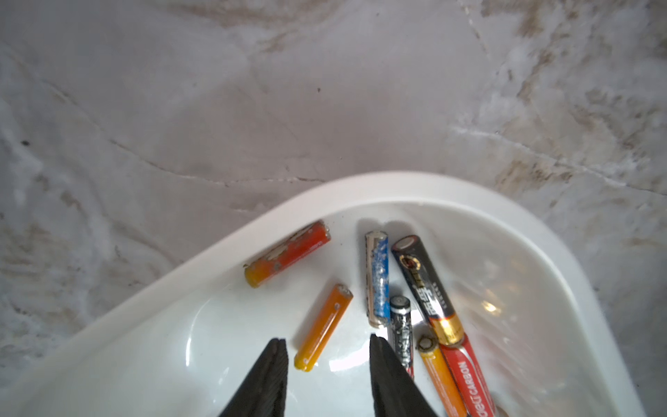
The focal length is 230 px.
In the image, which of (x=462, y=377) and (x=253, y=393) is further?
(x=462, y=377)

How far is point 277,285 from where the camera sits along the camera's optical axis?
0.389ft

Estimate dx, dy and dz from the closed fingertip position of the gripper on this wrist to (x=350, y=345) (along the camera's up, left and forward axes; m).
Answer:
(-0.013, -0.011, 0.028)

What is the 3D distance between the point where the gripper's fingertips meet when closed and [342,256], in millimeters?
39

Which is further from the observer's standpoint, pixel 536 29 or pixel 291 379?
pixel 291 379

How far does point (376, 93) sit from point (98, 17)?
0.124m

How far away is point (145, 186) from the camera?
11.3 centimetres

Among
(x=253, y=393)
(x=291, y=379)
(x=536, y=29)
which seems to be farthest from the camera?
(x=291, y=379)

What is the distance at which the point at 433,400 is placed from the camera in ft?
0.422

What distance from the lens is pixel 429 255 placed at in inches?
4.59

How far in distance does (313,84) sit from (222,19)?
46 mm

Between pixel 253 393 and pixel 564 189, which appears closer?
pixel 253 393

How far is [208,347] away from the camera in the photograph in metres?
0.125

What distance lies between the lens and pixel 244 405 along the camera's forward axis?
0.062 m

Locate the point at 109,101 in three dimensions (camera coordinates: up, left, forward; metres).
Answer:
(0.050, 0.100, 0.107)

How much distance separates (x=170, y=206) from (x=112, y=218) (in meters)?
0.030

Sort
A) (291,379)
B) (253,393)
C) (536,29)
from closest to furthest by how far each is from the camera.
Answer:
(253,393)
(536,29)
(291,379)

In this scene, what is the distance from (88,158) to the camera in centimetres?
11.1

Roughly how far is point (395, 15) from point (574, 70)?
81 mm

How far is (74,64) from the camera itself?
104mm

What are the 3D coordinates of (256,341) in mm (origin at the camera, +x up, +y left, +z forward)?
(-61, 39, 124)

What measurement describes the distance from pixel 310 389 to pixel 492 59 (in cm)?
17.5

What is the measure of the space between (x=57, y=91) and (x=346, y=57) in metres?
0.131

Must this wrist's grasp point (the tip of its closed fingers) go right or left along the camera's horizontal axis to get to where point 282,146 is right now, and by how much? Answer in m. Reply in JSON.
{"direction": "left", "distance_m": 0.022}

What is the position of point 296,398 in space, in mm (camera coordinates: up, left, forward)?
(-94, 18, 130)

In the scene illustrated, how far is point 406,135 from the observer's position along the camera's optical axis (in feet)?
0.352

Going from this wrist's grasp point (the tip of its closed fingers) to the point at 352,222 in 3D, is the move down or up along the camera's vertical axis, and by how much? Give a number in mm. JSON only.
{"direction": "up", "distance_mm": 48}
